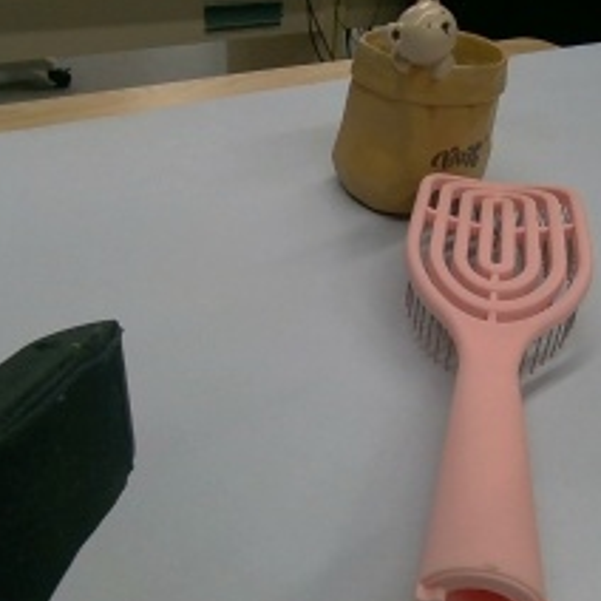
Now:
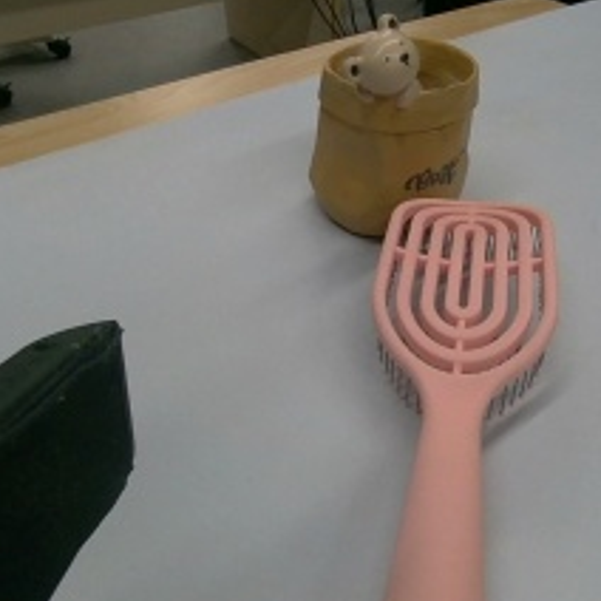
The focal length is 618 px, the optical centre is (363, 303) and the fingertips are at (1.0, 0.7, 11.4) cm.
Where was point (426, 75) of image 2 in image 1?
[457, 57]
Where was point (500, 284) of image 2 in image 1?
[532, 246]
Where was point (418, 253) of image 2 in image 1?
[449, 215]
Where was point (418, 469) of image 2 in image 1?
[457, 410]
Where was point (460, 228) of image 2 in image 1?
[488, 199]
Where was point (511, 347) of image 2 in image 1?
[545, 301]
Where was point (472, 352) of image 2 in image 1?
[506, 303]
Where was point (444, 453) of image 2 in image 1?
[485, 393]
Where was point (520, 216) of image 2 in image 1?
[547, 193]
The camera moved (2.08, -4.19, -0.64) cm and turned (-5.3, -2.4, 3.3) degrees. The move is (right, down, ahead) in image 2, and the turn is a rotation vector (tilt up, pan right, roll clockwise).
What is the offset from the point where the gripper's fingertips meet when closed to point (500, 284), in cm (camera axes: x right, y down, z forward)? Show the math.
Same point in image 1: (532, 246)
Lens distortion: small
Corrected for the turn = (532, 246) rotated by (5.3, 2.4, -3.3) degrees = (557, 176)
Parallax in y = 176 - 284 = -108 px
Pixels from centre = 176 - 303 = -127 px
Depth = (focal length * move down - pixels from centre * move ahead) / parallax = (618 * (-4.19) - (-127) * (-0.64)) / (-108) = (-2589.42 - 81.28) / (-108) = -2670.7 / (-108) = 24.7 cm
Right of the camera = (x - centre x) * depth / focal length = (500 - 363) * 24.7 / 618 = 5.5 cm
Down from the camera = (y - centre y) * depth / focal length = (284 - 303) * 24.7 / 618 = -0.8 cm
From the fingertips = (right, down, depth) - fingertips = (5.5, -0.8, 24.7) - (1.0, 0.7, 11.4) = (4.5, -1.5, 13.3) cm
Is that point where the fingertips would close? no
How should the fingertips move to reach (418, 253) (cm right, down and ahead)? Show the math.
Same point in image 1: (449, 215)
Lens distortion: small
Corrected for the turn = (449, 215) rotated by (5.3, 2.4, -3.3) degrees = (470, 149)
Parallax in y = 149 - 253 = -104 px
Pixels from centre = 149 - 303 = -154 px
Depth = (focal length * move down - pixels from centre * move ahead) / parallax = (618 * (-4.19) - (-154) * (-0.64)) / (-104) = (-2589.42 - 98.56) / (-104) = -2687.98 / (-104) = 25.8 cm
Right of the camera = (x - centre x) * depth / focal length = (418 - 363) * 25.8 / 618 = 2.3 cm
Down from the camera = (y - centre y) * depth / focal length = (253 - 303) * 25.8 / 618 = -2.1 cm
From the fingertips = (right, down, depth) - fingertips = (2.3, -2.1, 25.8) - (1.0, 0.7, 11.4) = (1.3, -2.8, 14.4) cm
Is that point where the fingertips would close? no
